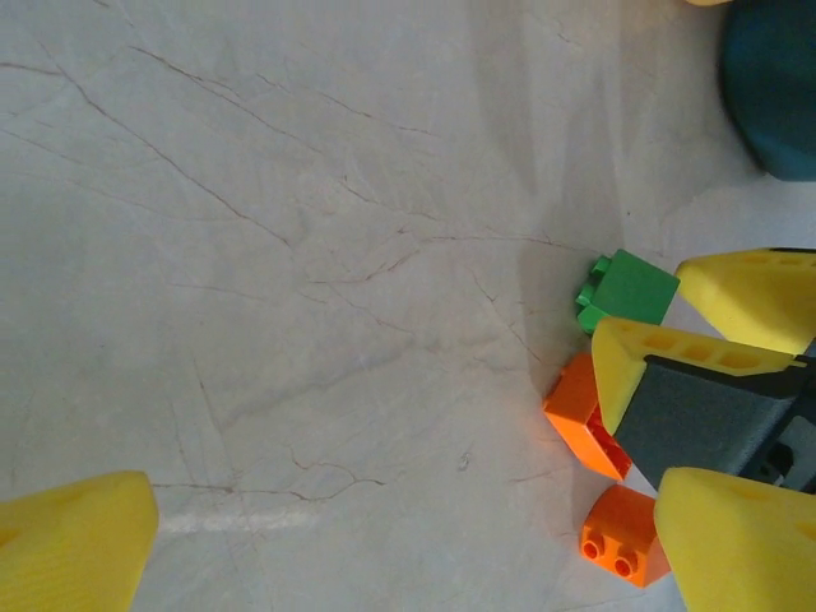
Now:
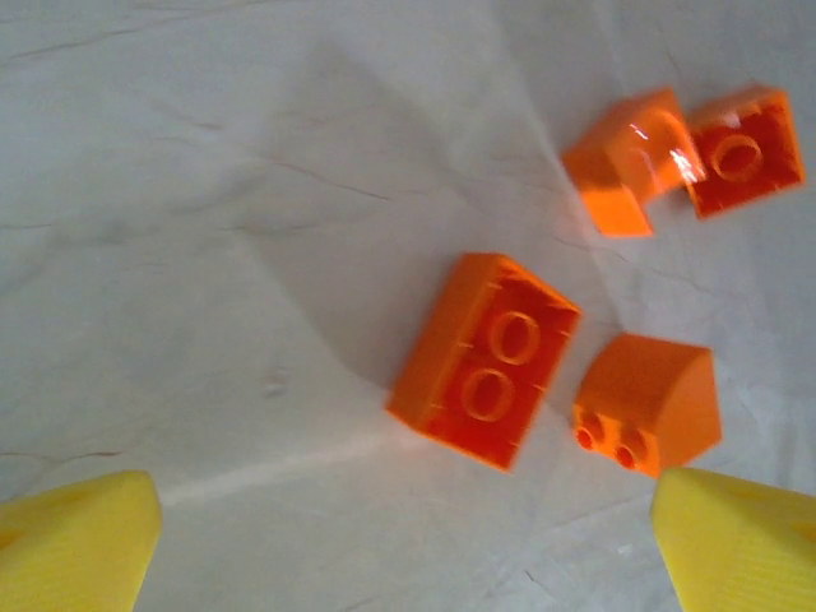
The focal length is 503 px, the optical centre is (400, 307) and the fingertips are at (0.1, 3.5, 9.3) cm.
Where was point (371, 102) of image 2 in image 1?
[553, 308]
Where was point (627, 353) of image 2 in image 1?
[623, 498]
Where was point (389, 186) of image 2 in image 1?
[546, 357]
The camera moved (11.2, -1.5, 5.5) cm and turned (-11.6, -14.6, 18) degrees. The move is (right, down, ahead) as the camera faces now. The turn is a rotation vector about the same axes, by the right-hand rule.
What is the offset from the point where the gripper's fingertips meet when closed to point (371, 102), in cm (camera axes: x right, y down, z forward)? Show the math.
Match in image 1: (553, 308)
Lens distortion: small
Corrected for the turn = (553, 308) rotated by (11.6, 14.6, -18) degrees = (688, 122)
Shift in x = 688 − 371 = 317 px
Pixels from centre = 688 − 400 = 288 px
Depth = (focal length × move right − pixels from centre × move ahead) ÷ shift = (503 × 11.2 − 288 × 5.5) ÷ 317 = (5633.6 − 1584) ÷ 317 = 4049.6 ÷ 317 = 12.8 cm
Right of the camera = (x − centre x) × depth ÷ focal length = (371 − 400) × 12.8 ÷ 503 = -0.7 cm
Down from the camera = (y − centre y) × depth ÷ focal length = (102 − 307) × 12.8 ÷ 503 = -5.2 cm
Offset = (right, down, depth) − fingertips = (-0.7, -5.2, 12.8) − (0.1, 3.5, 9.3) = (-0.8, -8.7, 3.5) cm
Would the fingertips close on that exact spot? no
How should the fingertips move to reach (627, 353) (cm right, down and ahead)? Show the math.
Match in image 1: (623, 498)
Lens distortion: small
Corrected for the turn = (623, 498) rotated by (11.6, 14.6, -18) degrees = (825, 304)
Shift in x = 825 − 627 = 198 px
Pixels from centre = 825 − 400 = 425 px
Depth = (focal length × move right − pixels from centre × move ahead) ÷ shift = (503 × 11.2 − 425 × 5.5) ÷ 198 = (5633.6 − 2337.5) ÷ 198 = 3296.1 ÷ 198 = 16.6 cm
Right of the camera = (x − centre x) × depth ÷ focal length = (627 − 400) × 16.6 ÷ 503 = 7.5 cm
Down from the camera = (y − centre y) × depth ÷ focal length = (353 − 307) × 16.6 ÷ 503 = 1.5 cm
Offset = (right, down, depth) − fingertips = (7.5, 1.5, 16.6) − (0.1, 3.5, 9.3) = (7.4, -2.0, 7.3) cm
Would the fingertips close on that exact spot? no
